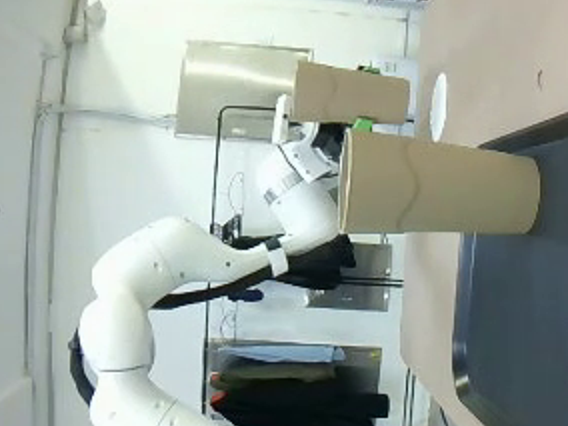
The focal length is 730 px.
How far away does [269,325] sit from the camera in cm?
434.5

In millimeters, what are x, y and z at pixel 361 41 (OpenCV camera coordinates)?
(461, -1080, 4446)

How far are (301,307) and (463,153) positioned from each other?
12.549 ft

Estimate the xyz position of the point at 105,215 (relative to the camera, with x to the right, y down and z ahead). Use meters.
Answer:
(-1.108, -0.001, 4.406)

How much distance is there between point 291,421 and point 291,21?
8.011ft

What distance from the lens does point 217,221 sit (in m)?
4.393

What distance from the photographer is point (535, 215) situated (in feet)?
1.838

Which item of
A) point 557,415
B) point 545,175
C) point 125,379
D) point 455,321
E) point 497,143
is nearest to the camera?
point 557,415

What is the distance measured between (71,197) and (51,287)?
568mm

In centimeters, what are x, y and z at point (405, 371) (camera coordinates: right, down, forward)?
(72.1, 94.9, 424.8)

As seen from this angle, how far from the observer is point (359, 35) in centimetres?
445.0

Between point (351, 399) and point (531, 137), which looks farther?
point (351, 399)

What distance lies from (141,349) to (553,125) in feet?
2.415

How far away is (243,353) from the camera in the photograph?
4.347 meters

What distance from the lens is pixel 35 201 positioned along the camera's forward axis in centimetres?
413.9

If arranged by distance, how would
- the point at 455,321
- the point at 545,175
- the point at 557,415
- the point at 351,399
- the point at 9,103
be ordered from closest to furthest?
the point at 557,415 < the point at 545,175 < the point at 455,321 < the point at 9,103 < the point at 351,399

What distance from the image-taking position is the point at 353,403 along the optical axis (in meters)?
4.146

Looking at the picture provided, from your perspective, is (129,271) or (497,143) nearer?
(497,143)

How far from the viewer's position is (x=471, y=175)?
554 mm

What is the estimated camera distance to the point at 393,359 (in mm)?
4280

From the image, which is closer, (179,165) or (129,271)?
(129,271)

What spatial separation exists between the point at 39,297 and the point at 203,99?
1.548 m

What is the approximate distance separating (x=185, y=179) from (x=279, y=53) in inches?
37.88
